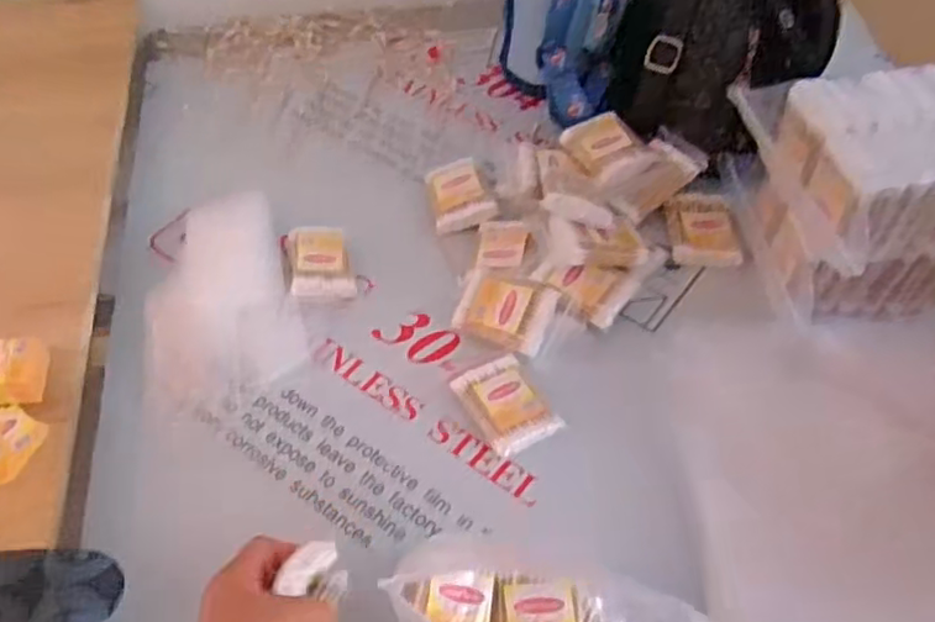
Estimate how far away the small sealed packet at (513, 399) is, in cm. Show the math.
Opposite edges: (477, 365), (533, 444)
Real size ≈ 7.5 cm
Apparent size = √((533 − 477)² + (444 − 365)²) = 97 px
Focal length ≈ 770 px
Distance from the camera = focal length × real size ÷ apparent size = 770 × 7.5 ÷ 97 = 59.5 cm
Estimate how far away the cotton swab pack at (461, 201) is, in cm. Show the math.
Opposite edges: (452, 162), (470, 229)
Real size ≈ 6.5 cm
Apparent size = √((470 − 452)² + (229 − 162)²) = 69 px
Distance from the camera = focal length × real size ÷ apparent size = 770 × 6.5 ÷ 69 = 72.5 cm
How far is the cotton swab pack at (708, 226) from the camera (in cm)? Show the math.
Opposite edges: (666, 232), (738, 232)
Real size ≈ 6.3 cm
Apparent size = 738 − 666 = 72 px
Distance from the camera = focal length × real size ÷ apparent size = 770 × 6.3 ÷ 72 = 67.4 cm
